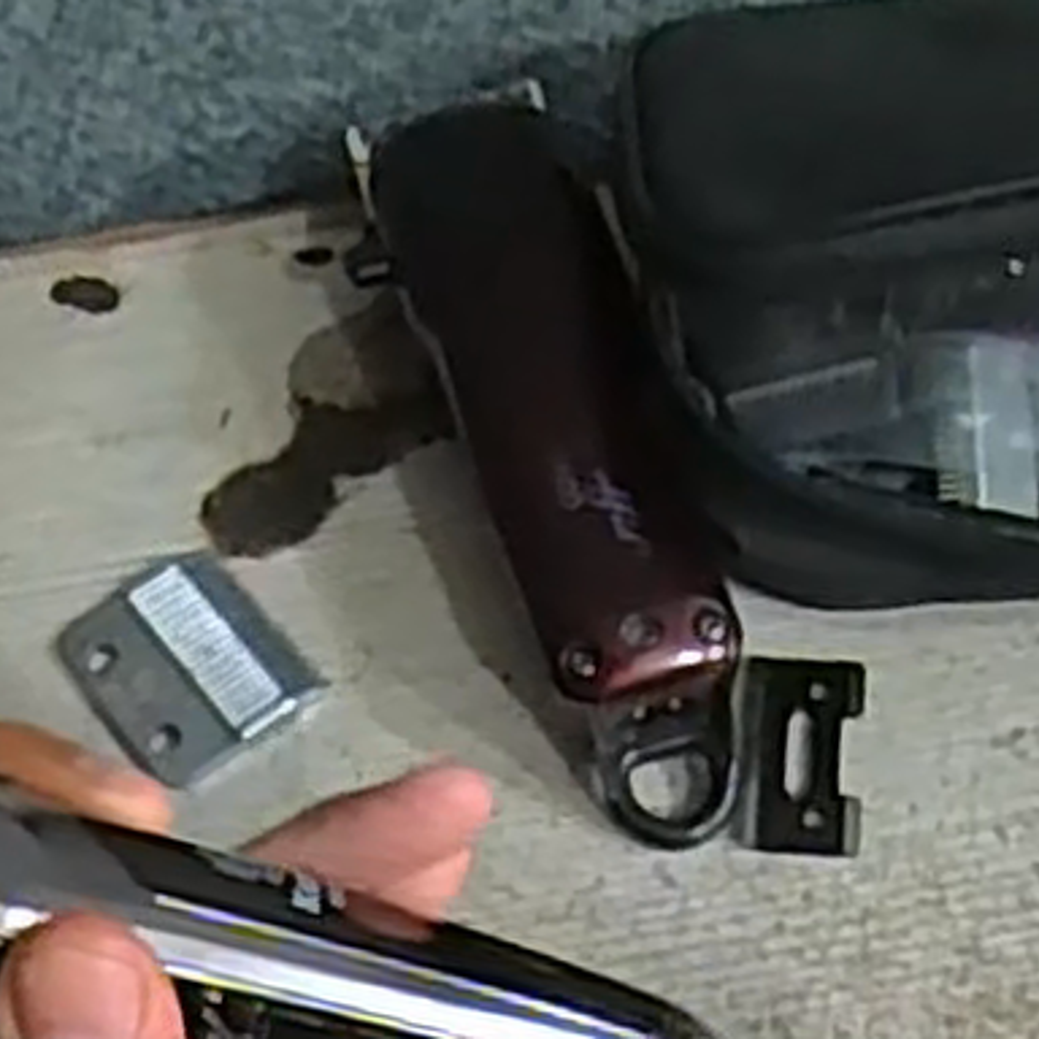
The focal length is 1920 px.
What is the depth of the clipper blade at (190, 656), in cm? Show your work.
Edges: (123, 580), (254, 747)
Real size ≈ 4.2 cm
Size in the image = √((254 - 123)² + (747 - 580)²) = 212 px
Depth = focal length × real size / size in the image = 1920 × 4.2 / 212 = 38.0 cm
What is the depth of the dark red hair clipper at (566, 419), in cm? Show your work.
Edges: (394, 129), (725, 824)
Real size ≈ 15.3 cm
Size in the image = √((725 - 394)² + (824 - 129)²) = 770 px
Depth = focal length × real size / size in the image = 1920 × 15.3 / 770 = 38.2 cm
